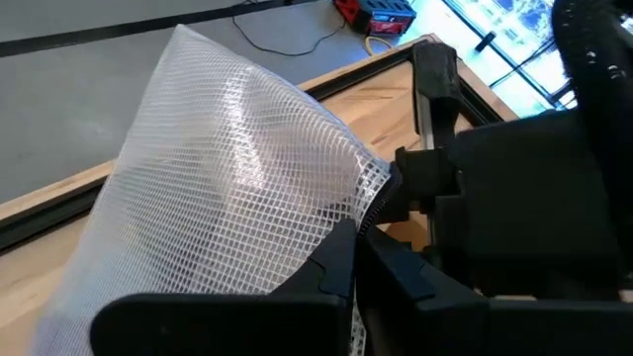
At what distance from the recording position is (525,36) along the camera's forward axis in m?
2.732

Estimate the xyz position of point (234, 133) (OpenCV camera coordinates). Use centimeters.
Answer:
(-4.0, -2.3, 15.3)

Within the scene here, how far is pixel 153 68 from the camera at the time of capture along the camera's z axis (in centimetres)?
137.0

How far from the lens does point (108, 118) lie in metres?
1.184

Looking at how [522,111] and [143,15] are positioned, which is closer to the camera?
[143,15]

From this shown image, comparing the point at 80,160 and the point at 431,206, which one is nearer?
the point at 431,206

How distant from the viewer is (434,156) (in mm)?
153

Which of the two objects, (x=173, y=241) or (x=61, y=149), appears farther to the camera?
(x=61, y=149)

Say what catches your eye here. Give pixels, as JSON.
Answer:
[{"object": "clear mesh bag", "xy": [232, 207]}]

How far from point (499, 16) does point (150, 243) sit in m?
3.449

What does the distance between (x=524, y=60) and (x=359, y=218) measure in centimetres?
341.5

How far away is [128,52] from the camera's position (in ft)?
4.452

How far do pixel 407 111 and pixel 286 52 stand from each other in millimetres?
1375

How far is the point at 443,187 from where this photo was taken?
14.9 cm

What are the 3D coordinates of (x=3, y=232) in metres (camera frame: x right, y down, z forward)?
(-0.260, 0.043, 0.261)

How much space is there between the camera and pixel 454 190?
14.8 cm

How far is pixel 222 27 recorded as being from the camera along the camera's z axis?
1672 millimetres

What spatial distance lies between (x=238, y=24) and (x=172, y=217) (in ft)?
6.059
